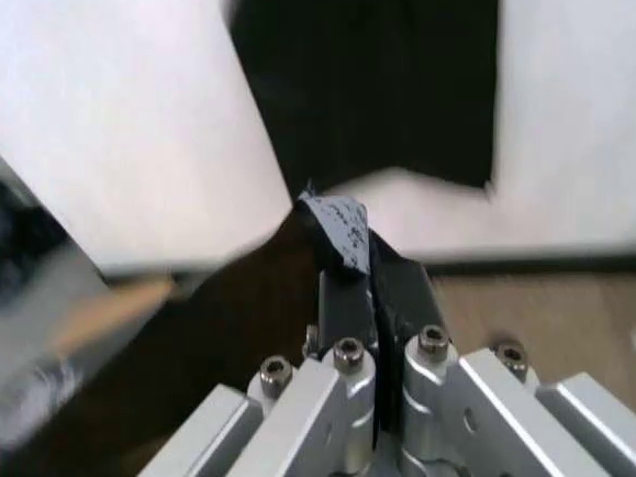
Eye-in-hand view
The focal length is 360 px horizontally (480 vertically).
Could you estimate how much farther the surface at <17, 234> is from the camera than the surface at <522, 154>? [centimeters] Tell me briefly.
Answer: Approximately 60.1 cm.
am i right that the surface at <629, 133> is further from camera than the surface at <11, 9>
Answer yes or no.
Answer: no
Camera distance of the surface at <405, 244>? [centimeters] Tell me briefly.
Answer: Approximately 65.7 cm.
